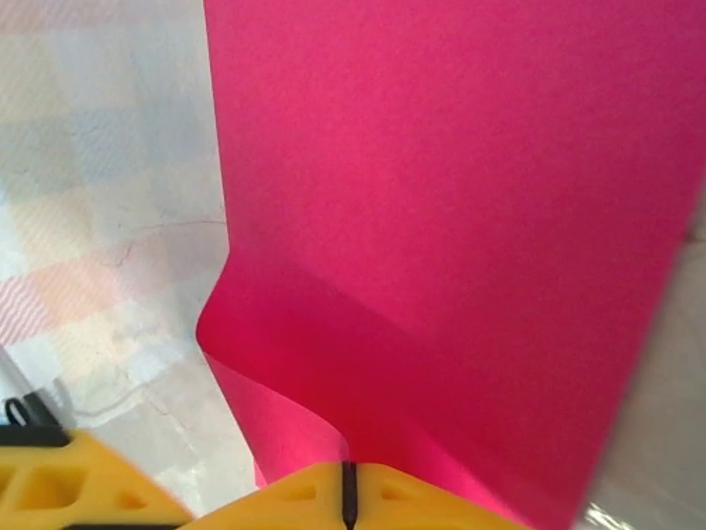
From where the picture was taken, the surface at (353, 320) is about 110 mm away.
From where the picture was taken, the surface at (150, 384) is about 226 mm away.
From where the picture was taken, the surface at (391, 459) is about 116 mm away.
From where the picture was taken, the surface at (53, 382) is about 392 mm away.
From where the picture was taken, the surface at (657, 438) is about 73 mm away.
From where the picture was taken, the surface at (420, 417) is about 105 mm away.
